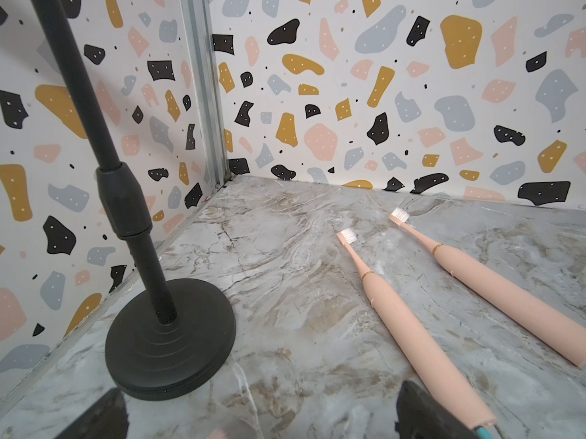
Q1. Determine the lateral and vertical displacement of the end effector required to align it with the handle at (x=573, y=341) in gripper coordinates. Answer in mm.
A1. The sideways and vertical offset from the gripper's axis to the handle at (x=573, y=341) is 237 millimetres to the right and 60 millimetres down.

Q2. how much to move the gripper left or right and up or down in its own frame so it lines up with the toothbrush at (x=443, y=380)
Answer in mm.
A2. To line the gripper up with the toothbrush at (x=443, y=380) in its own frame, it should move 127 millimetres to the right and 70 millimetres down.

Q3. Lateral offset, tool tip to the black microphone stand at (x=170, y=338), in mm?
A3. Approximately 73 millimetres to the left.

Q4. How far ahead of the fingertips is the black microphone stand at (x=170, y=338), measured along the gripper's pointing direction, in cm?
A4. The black microphone stand at (x=170, y=338) is 10.7 centimetres ahead.

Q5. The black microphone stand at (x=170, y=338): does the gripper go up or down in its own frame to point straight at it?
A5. In the gripper's frame, pointing straight at the black microphone stand at (x=170, y=338) requires the gripper to move down.

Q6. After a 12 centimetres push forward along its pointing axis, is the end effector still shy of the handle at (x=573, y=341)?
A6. nope

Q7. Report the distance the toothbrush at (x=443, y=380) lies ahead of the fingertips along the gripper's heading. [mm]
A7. Looks like 63 millimetres.

